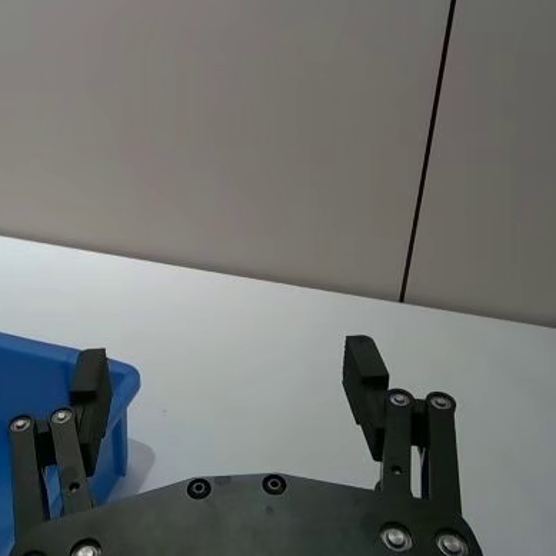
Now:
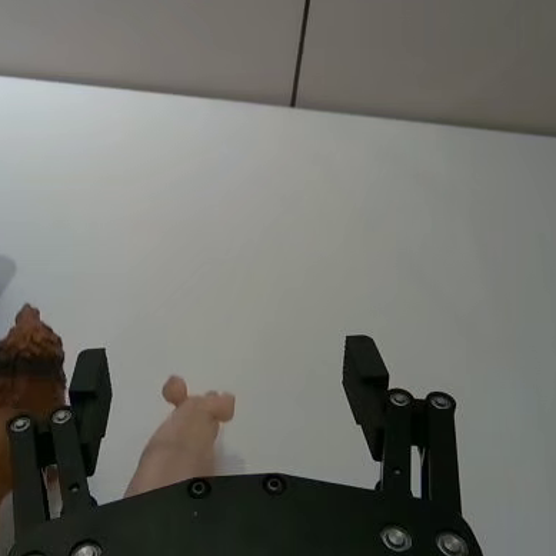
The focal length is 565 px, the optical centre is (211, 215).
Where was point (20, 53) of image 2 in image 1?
[155, 241]
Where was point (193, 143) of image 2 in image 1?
[310, 336]
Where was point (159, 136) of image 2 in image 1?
[278, 327]
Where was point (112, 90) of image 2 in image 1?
[233, 278]
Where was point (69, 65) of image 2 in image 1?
[196, 252]
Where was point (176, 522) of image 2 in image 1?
on the gripper
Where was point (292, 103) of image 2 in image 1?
[401, 298]
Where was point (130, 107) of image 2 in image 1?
[251, 296]
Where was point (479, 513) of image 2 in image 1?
out of view
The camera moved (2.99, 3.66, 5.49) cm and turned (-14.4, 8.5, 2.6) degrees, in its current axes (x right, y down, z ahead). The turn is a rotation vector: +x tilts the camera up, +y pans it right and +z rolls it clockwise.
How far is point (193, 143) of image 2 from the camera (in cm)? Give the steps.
Match in image 1: (310, 336)
Lens distortion: small
With the camera's turn undone = (310, 336) rotated by (14.4, -8.5, -2.6) degrees = (226, 189)
Shift in y = 189 − 143 = 46 px
Pixels from centre = 189 − 215 = -26 px
Depth = (focal length × move down − pixels from centre × move ahead) ÷ shift = (565 × 3.66 − (-26) × 5.49) ÷ 46 = (2067.9 − (-142.74)) ÷ 46 = 2210.64 ÷ 46 = 48.1 cm
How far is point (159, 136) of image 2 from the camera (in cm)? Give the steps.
Match in image 1: (278, 327)
Lens distortion: small
With the camera's turn undone = (278, 327) rotated by (14.4, -8.5, -2.6) degrees = (195, 182)
Shift in y = 182 − 136 = 46 px
Pixels from centre = 182 − 215 = -33 px
Depth = (focal length × move down − pixels from centre × move ahead) ÷ shift = (565 × 3.66 − (-33) × 5.49) ÷ 46 = (2067.9 − (-181.17)) ÷ 46 = 2249.07 ÷ 46 = 48.9 cm
